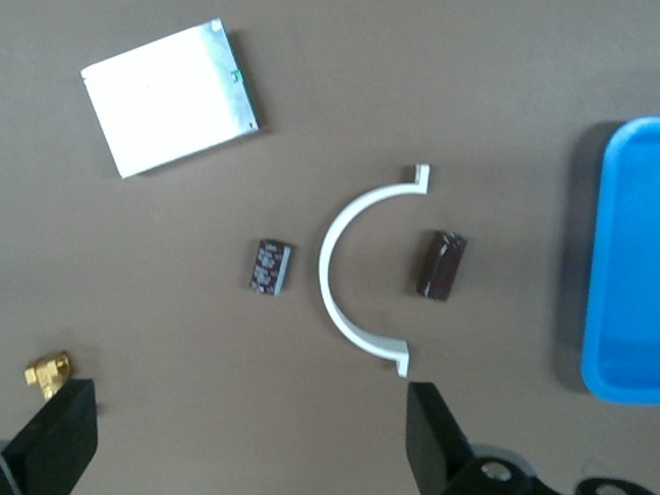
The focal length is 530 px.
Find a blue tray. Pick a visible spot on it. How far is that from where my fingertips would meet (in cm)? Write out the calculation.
Where the fingertips would meet: pixel (251, 411), depth ~ 16.4 cm
Blue tray: pixel (652, 306), depth ~ 50.6 cm
Ahead = object depth - fingertip depth = 50.6 - 16.4 = 34.2 cm
Right of the fingertips ~ 36.5 cm
Down from the fingertips ~ 3.0 cm
Straight-line distance = sqrt(ahead**2 + right**2 + down**2) = sqrt(34.2**2 + 36.5**2 + 3.0**2) = 50.1 cm
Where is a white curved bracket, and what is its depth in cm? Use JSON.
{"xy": [384, 348], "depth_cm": 50.0}
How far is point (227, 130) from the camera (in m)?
0.460
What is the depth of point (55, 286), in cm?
52.7
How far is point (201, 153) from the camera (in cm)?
50.3
